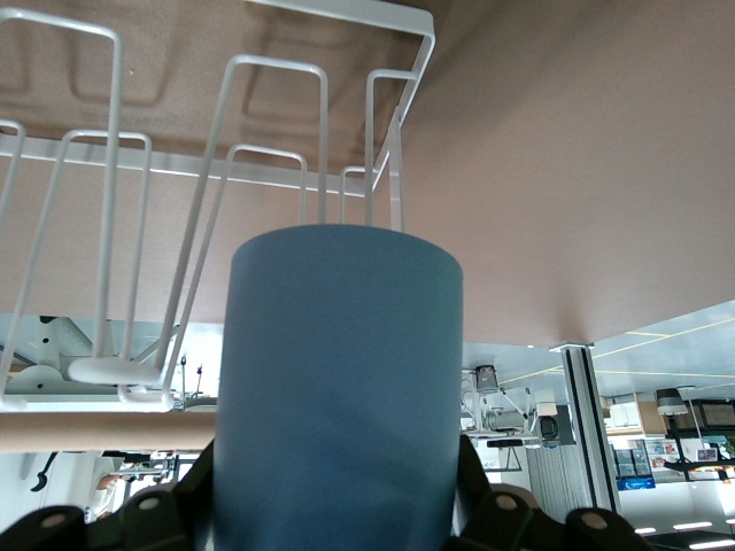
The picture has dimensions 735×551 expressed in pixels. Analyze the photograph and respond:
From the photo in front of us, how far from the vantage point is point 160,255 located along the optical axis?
1.347 feet

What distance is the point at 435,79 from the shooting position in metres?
0.231

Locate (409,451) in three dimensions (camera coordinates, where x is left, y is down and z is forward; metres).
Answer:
(-0.009, 0.041, 0.106)

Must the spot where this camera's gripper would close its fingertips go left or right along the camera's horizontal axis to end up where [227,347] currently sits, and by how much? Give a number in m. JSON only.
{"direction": "left", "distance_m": 0.028}

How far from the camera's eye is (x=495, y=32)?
20.6 cm

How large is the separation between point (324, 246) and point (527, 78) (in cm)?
18.3

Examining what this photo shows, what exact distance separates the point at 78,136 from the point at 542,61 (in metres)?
0.258

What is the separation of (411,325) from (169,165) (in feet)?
0.759

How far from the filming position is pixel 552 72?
0.753 feet

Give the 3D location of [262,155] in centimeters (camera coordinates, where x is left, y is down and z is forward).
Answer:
(6.9, -7.9, 28.1)

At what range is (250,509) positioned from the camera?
0.104 m

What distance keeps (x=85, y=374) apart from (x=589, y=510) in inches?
5.26

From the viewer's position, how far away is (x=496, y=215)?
0.365m

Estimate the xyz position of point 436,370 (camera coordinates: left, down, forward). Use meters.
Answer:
(-0.017, 0.023, 0.115)

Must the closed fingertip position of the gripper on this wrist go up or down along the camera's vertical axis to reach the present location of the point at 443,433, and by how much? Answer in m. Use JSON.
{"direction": "up", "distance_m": 0.023}

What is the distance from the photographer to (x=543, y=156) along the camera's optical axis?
11.55 inches

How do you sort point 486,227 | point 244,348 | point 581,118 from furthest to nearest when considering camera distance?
point 486,227
point 581,118
point 244,348

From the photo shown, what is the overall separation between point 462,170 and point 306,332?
0.232 m

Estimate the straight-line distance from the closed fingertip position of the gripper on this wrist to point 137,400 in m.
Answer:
0.099

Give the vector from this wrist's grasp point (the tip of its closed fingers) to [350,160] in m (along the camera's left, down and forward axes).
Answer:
(0.003, -0.140, 0.125)

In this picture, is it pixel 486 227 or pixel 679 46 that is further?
pixel 486 227

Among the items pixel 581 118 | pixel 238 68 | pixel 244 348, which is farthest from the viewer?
pixel 581 118

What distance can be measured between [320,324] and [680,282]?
0.563 m

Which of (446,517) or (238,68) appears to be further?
(238,68)

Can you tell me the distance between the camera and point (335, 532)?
0.324ft

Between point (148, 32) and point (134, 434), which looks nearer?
point (134, 434)

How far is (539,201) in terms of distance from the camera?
34.5cm
